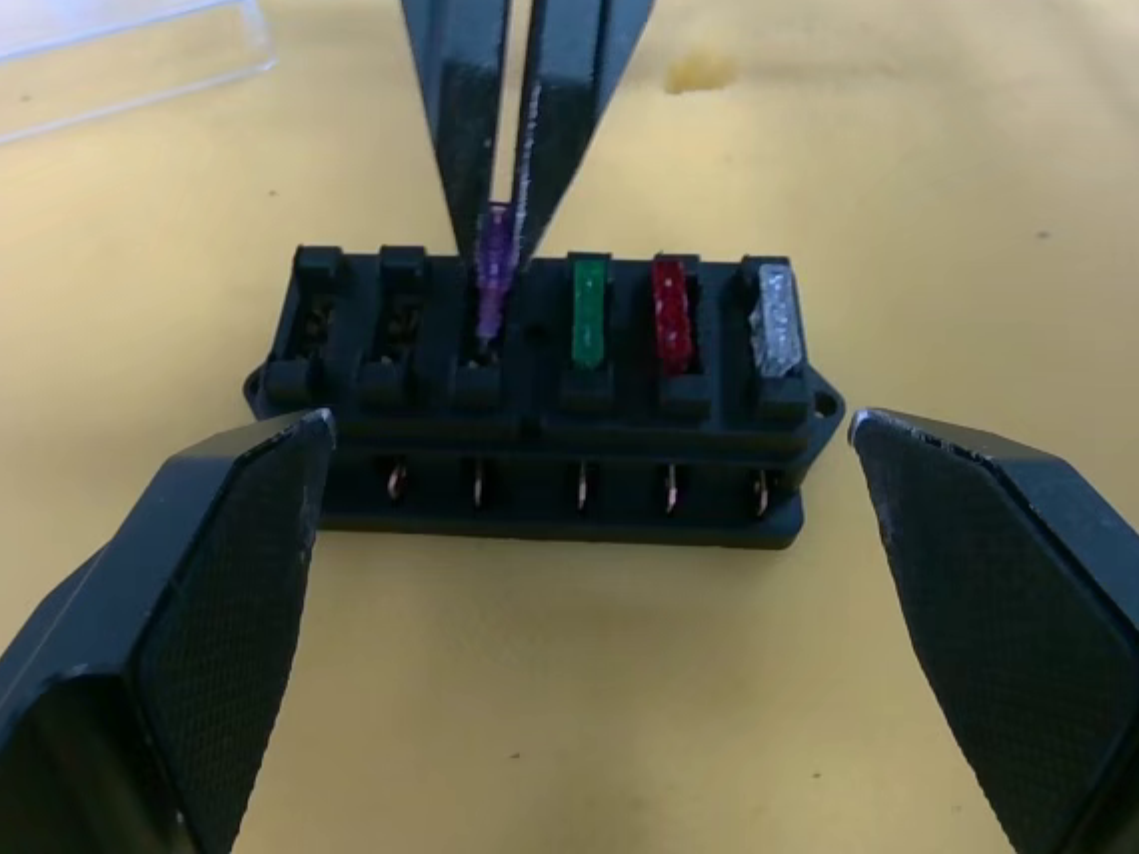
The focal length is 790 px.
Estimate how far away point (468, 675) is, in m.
0.12
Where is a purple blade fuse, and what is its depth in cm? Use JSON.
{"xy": [494, 249], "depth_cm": 11.6}
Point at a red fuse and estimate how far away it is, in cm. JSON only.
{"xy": [672, 325], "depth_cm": 12.1}
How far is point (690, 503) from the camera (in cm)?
13.1
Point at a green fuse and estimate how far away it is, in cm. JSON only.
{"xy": [588, 273], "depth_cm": 12.5}
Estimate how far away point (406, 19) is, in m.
0.10
